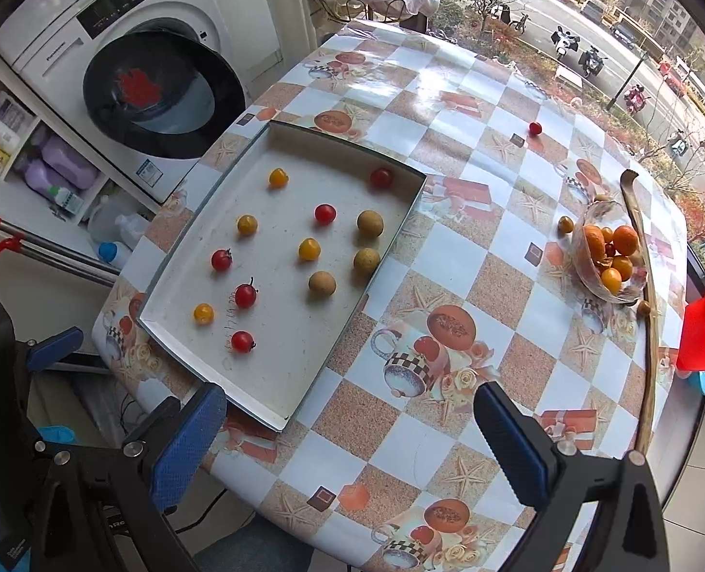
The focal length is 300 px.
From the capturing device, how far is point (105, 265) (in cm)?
50.5

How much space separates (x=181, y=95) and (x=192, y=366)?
0.694 m

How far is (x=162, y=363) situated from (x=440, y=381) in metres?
0.302

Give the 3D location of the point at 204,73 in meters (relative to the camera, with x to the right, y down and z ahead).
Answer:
(-0.314, -0.464, 0.458)

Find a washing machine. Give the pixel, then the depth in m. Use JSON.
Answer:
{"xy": [154, 92], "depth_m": 0.464}

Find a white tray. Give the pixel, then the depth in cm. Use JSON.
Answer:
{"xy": [279, 387], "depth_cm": 27.0}

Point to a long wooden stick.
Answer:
(652, 349)

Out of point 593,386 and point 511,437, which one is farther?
point 593,386

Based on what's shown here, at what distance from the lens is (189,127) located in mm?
666

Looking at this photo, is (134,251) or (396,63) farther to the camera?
(396,63)

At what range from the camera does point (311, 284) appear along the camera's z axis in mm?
274

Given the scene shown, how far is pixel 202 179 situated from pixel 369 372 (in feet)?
1.050

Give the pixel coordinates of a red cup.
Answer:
(702,333)

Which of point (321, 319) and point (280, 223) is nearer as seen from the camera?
point (321, 319)

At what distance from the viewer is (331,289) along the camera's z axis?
0.275 m

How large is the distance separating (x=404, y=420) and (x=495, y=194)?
0.273m

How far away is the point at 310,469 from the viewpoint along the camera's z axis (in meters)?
0.248

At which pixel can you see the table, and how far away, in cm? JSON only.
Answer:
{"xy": [453, 280], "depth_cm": 29.1}

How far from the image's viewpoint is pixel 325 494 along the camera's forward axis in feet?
0.781

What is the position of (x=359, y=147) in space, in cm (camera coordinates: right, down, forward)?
(0.7, -15.2, 30.2)

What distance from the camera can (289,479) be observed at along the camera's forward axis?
0.799ft

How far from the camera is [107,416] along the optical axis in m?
0.766
